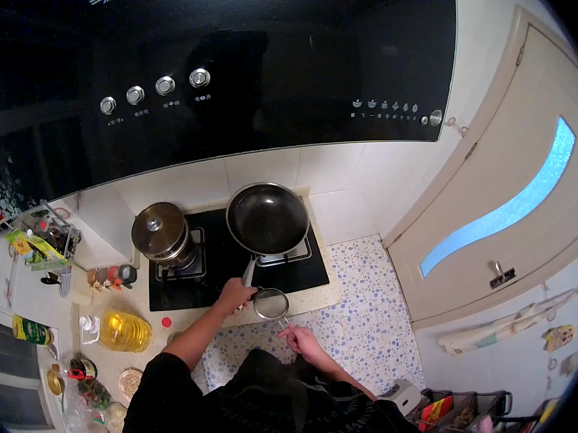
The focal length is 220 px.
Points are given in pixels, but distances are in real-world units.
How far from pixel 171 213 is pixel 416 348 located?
1960 millimetres

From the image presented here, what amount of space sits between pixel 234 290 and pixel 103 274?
0.704 meters

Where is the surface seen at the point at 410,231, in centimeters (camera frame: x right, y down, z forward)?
(93.0, 11.7, 151.8)

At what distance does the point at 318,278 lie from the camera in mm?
913

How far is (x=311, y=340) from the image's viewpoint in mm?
521

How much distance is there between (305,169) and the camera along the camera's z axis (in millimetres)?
1005

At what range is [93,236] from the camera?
1.997 ft

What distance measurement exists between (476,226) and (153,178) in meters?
1.727

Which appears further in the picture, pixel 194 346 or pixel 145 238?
pixel 145 238

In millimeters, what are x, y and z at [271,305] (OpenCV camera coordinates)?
(-61, 336, 798)

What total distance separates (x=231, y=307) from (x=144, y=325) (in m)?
0.470

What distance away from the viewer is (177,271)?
2.604 ft

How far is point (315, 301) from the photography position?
0.848m

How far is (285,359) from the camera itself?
132.1cm

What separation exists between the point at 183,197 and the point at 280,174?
1.479 feet

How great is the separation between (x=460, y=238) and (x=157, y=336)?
5.523 feet

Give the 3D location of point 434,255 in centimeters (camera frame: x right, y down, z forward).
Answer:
(106.2, 28.7, 135.5)

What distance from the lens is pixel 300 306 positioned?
0.843m

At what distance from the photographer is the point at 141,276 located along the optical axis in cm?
82.5
